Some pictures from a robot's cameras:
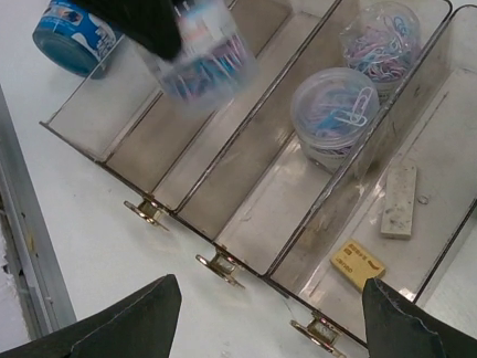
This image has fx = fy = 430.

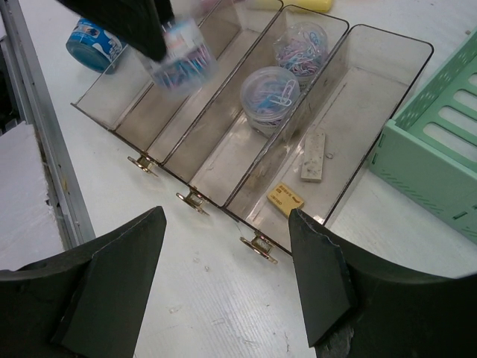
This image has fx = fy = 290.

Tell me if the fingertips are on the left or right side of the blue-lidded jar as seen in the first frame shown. Right.
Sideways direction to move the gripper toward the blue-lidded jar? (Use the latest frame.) Left.
